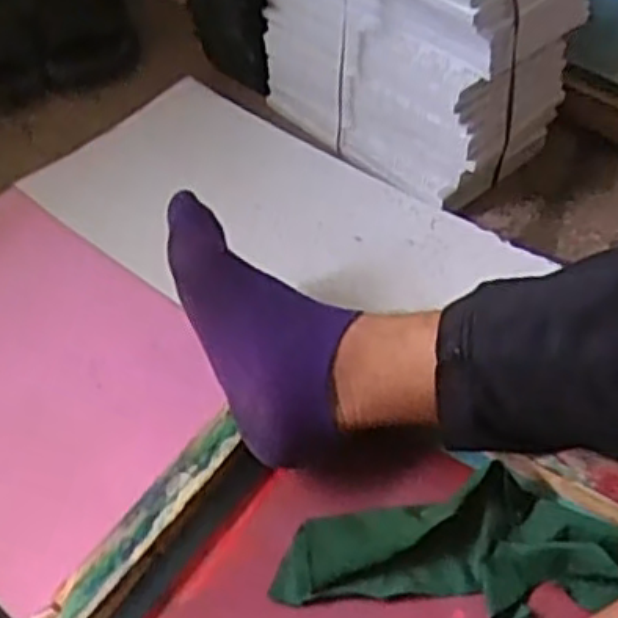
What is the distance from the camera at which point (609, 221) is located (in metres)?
0.851

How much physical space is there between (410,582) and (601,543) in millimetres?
137

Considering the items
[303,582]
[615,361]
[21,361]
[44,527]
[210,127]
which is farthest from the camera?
[210,127]

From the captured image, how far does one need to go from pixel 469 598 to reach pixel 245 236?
0.388 metres

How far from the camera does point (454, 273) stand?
2.670ft

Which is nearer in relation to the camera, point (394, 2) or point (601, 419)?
point (601, 419)

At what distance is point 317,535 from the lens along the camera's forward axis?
663mm

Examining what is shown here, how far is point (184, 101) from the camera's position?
98.9cm

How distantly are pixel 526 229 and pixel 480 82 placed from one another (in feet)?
0.530

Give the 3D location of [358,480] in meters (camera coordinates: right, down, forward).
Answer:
(0.038, 0.129, 0.676)

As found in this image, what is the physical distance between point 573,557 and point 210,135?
1.857 feet

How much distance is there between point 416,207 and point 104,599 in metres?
0.450

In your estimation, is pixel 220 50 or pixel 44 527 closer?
pixel 44 527

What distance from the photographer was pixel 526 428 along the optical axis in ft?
2.092

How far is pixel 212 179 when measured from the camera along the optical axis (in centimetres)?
89.7

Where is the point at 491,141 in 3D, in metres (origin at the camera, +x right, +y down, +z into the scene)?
(0.173, -0.158, 0.832)

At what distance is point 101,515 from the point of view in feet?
2.350

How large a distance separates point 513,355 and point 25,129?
0.659 metres

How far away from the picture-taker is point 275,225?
860 mm

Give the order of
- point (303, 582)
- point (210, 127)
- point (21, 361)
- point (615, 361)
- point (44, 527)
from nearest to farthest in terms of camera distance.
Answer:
point (615, 361) < point (303, 582) < point (44, 527) < point (21, 361) < point (210, 127)

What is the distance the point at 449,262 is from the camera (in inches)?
32.13

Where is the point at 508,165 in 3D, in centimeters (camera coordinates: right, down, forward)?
(20.5, -14.7, 90.0)

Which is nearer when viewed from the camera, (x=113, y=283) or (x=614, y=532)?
(x=614, y=532)
